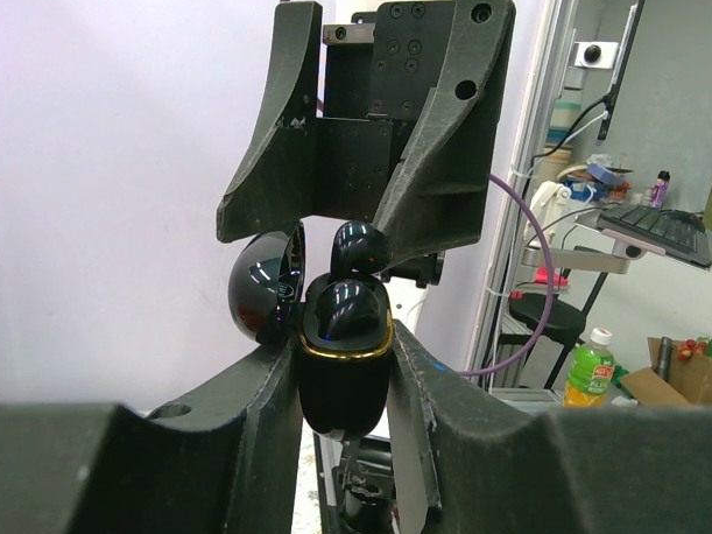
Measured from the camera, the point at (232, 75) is 65 centimetres away.
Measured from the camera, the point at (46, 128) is 64 centimetres away.
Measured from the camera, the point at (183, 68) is 64 centimetres away.
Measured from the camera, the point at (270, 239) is 12 centimetres away.
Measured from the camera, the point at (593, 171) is 314 centimetres away.
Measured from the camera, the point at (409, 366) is 10 centimetres away.
